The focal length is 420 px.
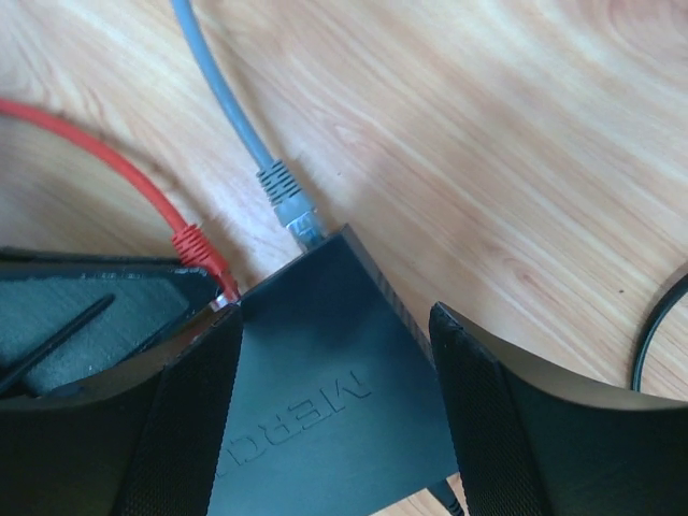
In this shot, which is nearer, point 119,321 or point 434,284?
point 119,321

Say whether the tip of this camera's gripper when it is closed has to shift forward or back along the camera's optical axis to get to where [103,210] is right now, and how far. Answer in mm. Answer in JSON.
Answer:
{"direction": "forward", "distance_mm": 29}

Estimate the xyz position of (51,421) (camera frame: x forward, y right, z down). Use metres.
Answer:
(0.050, -0.035, 0.020)

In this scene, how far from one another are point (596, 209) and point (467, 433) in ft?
0.323

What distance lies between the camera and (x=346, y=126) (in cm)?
15.8

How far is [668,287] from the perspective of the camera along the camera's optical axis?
0.154 meters

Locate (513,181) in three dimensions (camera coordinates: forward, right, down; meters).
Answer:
(0.154, 0.065, -0.028)

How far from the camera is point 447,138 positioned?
0.505 ft

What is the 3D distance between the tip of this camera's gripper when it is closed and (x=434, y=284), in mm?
43

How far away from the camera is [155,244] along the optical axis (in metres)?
0.178

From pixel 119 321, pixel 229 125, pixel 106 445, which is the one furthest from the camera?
pixel 229 125

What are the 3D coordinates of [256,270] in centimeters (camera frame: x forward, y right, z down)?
(17.5, -3.5, 0.6)

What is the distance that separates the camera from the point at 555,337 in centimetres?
16.4

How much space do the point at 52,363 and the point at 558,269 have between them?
183 millimetres

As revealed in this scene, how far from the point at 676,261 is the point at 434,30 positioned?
123 mm

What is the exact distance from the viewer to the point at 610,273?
156 millimetres

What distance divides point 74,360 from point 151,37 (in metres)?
0.124

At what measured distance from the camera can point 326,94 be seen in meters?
0.156

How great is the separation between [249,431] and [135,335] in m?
0.056

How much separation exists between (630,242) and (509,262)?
0.044 m

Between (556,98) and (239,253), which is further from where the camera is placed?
(239,253)

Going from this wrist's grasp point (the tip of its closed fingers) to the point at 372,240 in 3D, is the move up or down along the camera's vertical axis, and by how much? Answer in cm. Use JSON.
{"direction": "up", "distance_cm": 2.7}

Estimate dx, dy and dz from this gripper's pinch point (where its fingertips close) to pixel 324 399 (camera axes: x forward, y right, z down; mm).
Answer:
(5, -5, 33)

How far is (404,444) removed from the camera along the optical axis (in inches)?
6.05

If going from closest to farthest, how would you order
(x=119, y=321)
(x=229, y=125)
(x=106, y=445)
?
(x=106, y=445) → (x=119, y=321) → (x=229, y=125)

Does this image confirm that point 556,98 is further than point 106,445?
Yes

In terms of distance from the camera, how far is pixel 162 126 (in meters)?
0.167
